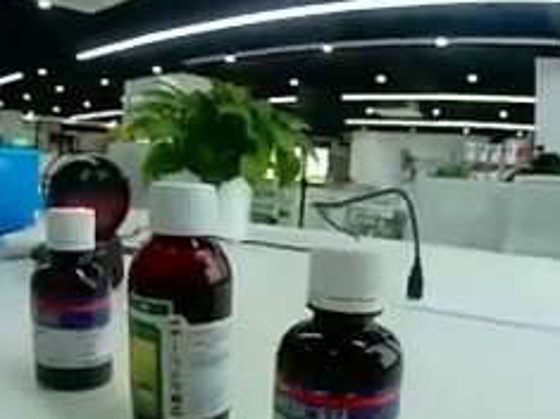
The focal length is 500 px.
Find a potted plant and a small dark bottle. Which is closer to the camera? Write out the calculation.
Potted plant: pixel (215, 134), depth: about 91.1 cm
Small dark bottle: pixel (337, 360), depth: about 16.7 cm
Comparison: 16.7 < 91.1
Closer to the camera: small dark bottle
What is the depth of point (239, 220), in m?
1.016
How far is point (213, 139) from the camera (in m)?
0.914
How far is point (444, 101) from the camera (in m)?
5.064
